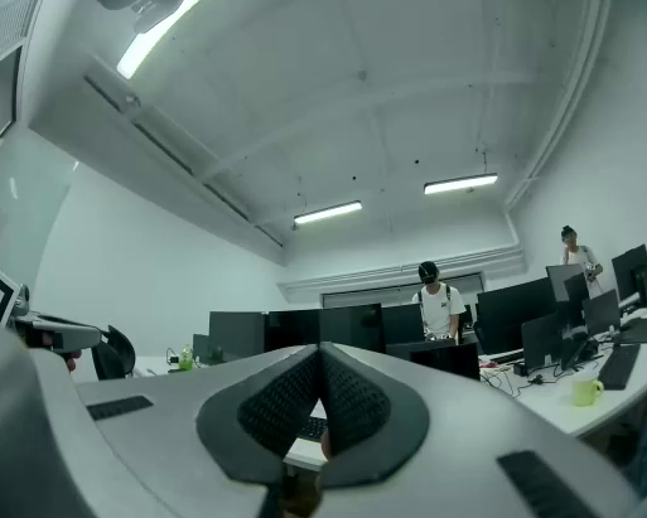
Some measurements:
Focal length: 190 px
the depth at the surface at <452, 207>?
3532 millimeters.

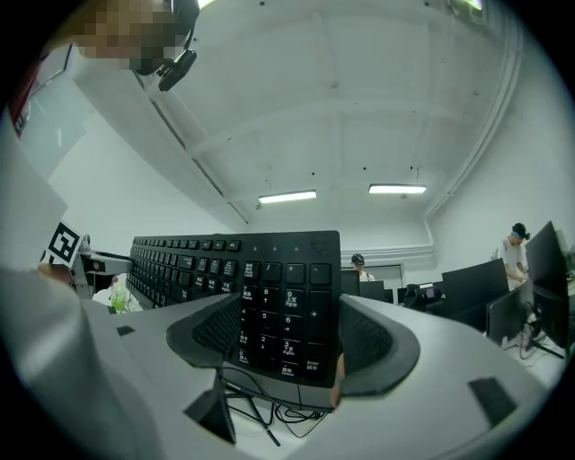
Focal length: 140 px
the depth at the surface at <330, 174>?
2769 millimeters.

